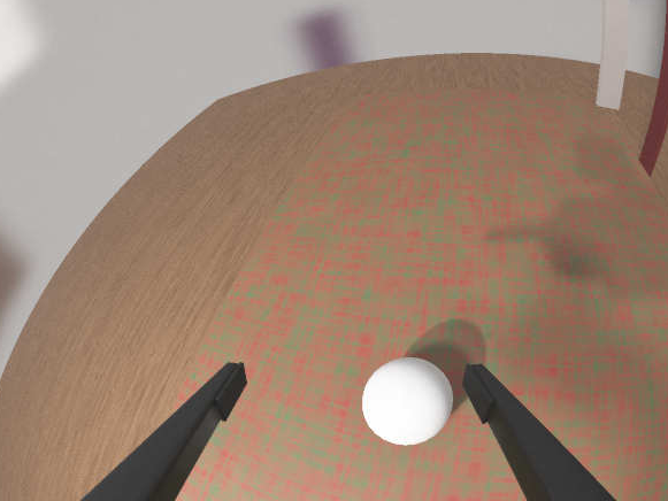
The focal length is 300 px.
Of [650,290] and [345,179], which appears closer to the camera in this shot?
[650,290]

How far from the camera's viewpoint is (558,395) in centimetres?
17.5

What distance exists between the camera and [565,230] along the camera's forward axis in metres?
0.272

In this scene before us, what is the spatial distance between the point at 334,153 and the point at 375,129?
0.103 m

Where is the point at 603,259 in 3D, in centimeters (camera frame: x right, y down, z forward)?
(29.8, 0.9, 23.1)

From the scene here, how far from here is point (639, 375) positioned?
0.146 meters

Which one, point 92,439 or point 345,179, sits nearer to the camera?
point 345,179

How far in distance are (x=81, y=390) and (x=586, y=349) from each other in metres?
2.393

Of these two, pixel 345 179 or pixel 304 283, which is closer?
pixel 304 283

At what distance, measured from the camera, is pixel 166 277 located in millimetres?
1747

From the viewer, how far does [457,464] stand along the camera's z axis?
0.172m

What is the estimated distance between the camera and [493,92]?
0.539 m

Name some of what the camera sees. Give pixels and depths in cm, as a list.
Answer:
- ball (407, 401): 16.3 cm

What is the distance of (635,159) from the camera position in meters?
0.296

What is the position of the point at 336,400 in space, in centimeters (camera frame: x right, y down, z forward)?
(0.1, 13.3, 23.9)

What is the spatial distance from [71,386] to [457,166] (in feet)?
8.239

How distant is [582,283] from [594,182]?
0.192 metres

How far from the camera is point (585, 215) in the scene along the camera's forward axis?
27.3cm
